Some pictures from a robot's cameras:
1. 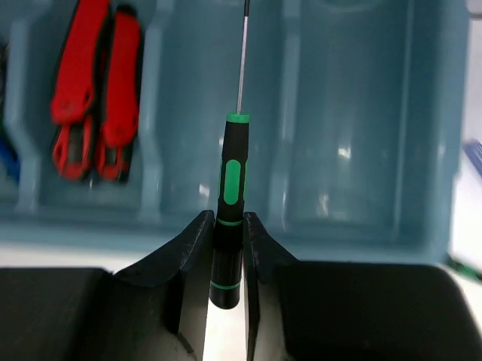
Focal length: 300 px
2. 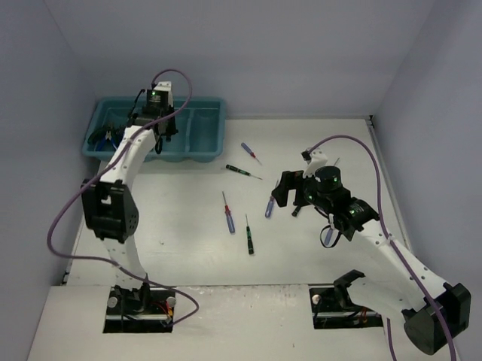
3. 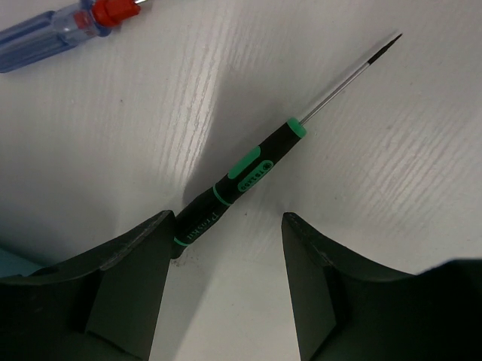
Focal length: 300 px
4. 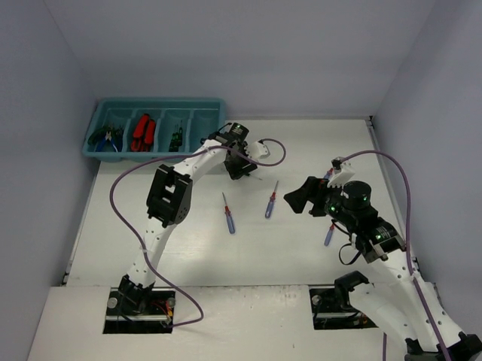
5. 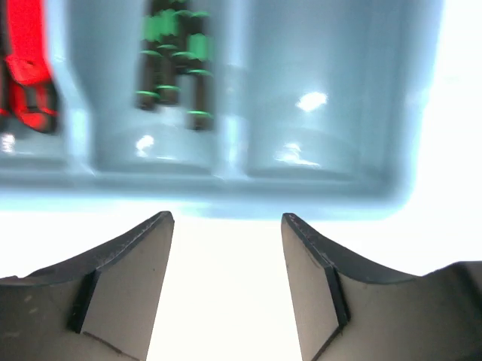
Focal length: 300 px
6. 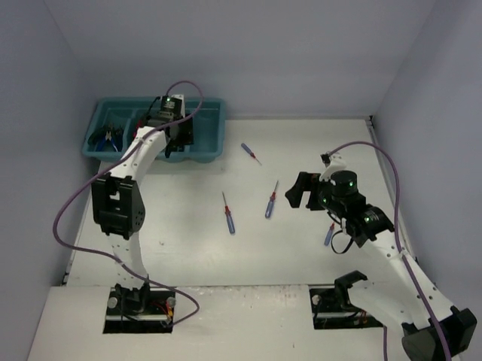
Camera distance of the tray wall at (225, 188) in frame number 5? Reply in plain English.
Depth: 219 mm.
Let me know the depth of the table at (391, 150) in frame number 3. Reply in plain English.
The depth is 127 mm.
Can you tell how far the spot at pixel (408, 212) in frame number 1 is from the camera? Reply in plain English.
Approximately 259 mm.
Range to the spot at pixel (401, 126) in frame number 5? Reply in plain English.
Roughly 195 mm from the viewpoint.
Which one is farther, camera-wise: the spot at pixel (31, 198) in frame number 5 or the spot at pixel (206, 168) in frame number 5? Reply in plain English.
The spot at pixel (206, 168) in frame number 5 is further away.
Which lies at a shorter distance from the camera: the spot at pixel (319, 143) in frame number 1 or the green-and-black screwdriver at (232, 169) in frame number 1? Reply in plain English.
It's the green-and-black screwdriver at (232, 169) in frame number 1.
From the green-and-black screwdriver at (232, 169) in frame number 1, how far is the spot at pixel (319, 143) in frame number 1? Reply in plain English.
Straight line: 201 mm.
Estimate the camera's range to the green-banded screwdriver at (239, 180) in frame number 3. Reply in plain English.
Roughly 133 mm from the viewpoint.
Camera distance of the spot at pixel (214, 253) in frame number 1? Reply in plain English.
The camera is 136 mm from the spot at pixel (214, 253) in frame number 1.
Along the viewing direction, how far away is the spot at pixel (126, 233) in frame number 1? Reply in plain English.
241 mm, roughly.
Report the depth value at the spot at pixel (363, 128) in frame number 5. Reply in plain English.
I'd say 236 mm.
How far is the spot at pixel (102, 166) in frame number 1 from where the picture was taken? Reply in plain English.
Its depth is about 305 mm.
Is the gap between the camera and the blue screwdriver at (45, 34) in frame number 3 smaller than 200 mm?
yes
